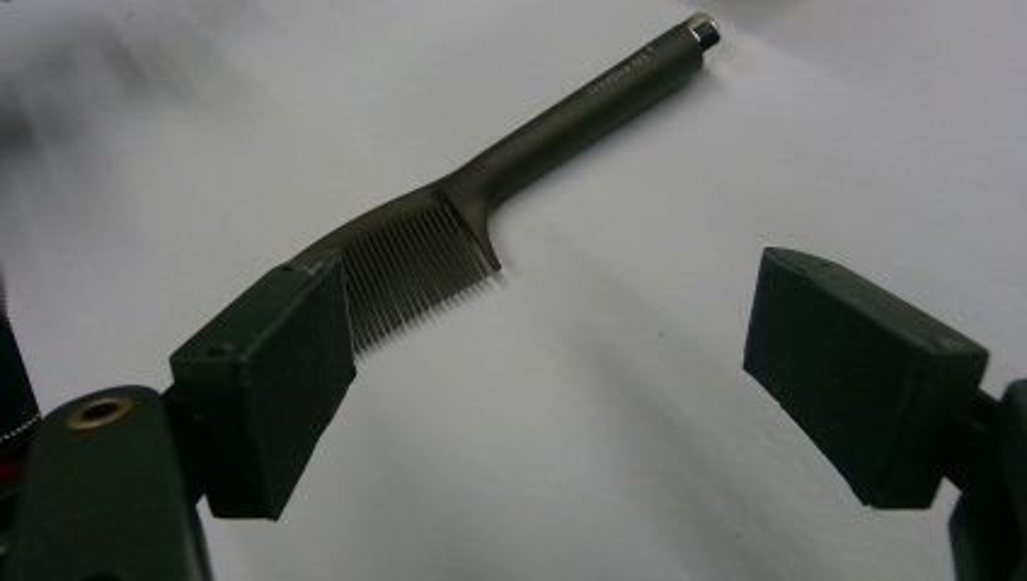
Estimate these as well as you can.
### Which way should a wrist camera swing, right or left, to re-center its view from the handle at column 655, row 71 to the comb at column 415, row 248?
left

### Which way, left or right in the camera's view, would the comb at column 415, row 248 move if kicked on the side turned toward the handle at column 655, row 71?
left

